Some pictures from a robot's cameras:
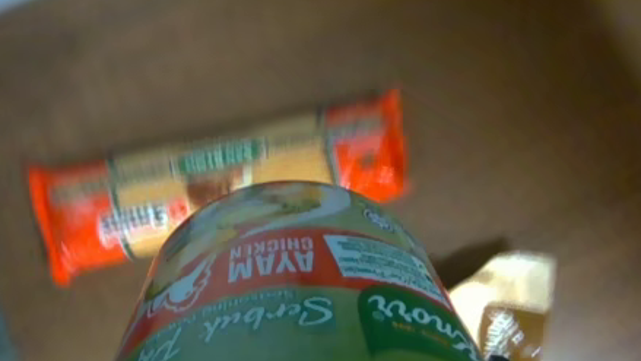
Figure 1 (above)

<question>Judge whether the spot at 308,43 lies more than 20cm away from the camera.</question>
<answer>yes</answer>
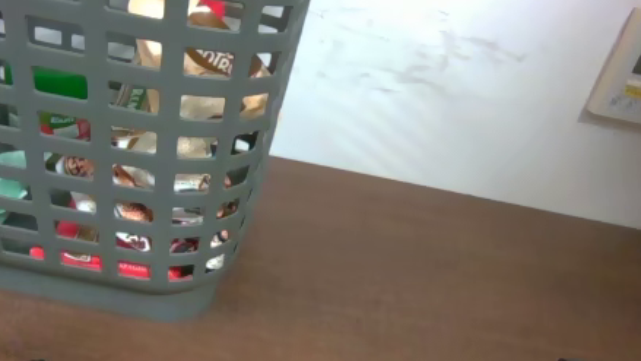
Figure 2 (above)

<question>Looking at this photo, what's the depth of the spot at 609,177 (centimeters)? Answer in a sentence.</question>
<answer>The distance from the camera to the spot at 609,177 comes out to 63.6cm.</answer>
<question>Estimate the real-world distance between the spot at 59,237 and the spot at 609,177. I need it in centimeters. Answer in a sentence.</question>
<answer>Going straight from the spot at 59,237 to the spot at 609,177 covers 64.8cm.</answer>
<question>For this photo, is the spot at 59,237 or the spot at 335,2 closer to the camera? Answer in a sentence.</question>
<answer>Between the spot at 59,237 and the spot at 335,2, the one that comes first in depth is the spot at 59,237.</answer>
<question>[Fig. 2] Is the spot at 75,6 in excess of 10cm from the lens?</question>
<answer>yes</answer>
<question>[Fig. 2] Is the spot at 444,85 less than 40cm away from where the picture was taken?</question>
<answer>no</answer>
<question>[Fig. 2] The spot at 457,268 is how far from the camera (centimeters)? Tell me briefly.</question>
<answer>The spot at 457,268 appears at a camera distance of 47.5cm.</answer>
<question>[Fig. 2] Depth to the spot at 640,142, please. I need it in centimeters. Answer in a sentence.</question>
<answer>In camera coordinates, the spot at 640,142 has a depth of 61.4cm.</answer>
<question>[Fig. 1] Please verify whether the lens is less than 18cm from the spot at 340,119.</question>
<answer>no</answer>
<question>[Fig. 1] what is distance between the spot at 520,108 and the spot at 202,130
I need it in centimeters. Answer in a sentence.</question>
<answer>The direct distance between the spot at 520,108 and the spot at 202,130 works out to 29.3cm.</answer>
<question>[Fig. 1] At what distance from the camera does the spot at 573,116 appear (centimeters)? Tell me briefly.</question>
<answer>The spot at 573,116 appears at a camera distance of 44.9cm.</answer>
